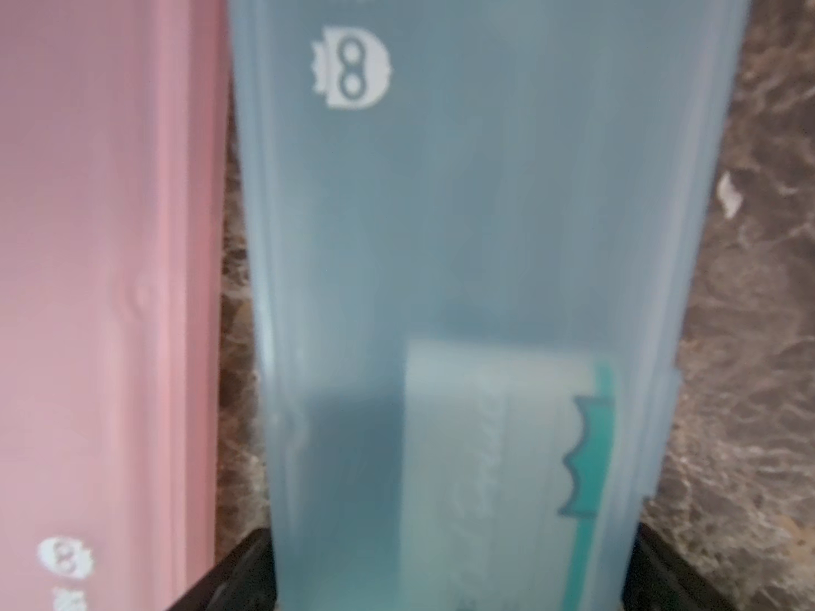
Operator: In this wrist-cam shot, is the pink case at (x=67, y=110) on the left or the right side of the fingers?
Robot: left
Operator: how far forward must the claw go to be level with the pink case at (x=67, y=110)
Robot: ~0.7 in
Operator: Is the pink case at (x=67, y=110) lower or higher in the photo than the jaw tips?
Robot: higher
